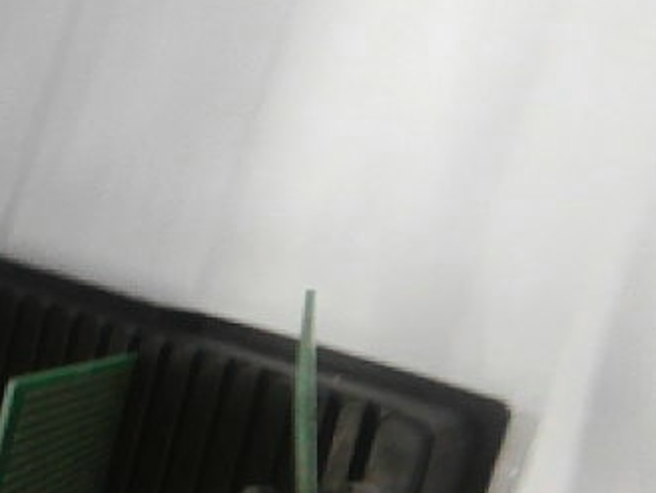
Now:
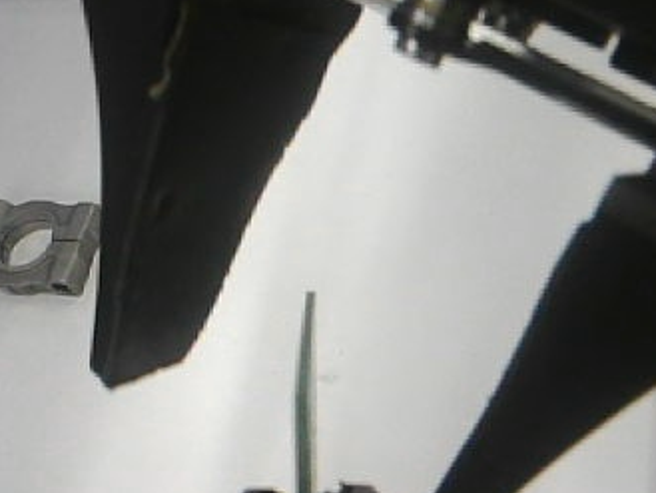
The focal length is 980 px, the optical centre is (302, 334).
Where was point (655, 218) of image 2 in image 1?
moved
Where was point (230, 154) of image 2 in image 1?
moved
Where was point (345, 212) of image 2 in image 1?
out of view
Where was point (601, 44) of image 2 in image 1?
moved
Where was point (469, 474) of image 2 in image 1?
moved
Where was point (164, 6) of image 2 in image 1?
moved
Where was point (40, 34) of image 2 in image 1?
out of view
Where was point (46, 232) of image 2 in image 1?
out of view
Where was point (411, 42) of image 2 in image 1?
out of view
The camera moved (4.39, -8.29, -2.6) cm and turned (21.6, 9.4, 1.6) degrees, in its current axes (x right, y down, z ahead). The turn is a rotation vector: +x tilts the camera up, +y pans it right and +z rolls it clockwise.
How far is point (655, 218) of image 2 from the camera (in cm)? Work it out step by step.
Same point in image 1: it moved, so can't triangulate
Estimated depth ≈ 11.1 cm
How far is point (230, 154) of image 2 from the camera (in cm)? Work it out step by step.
Same point in image 1: it moved, so can't triangulate
Estimated depth ≈ 15.4 cm
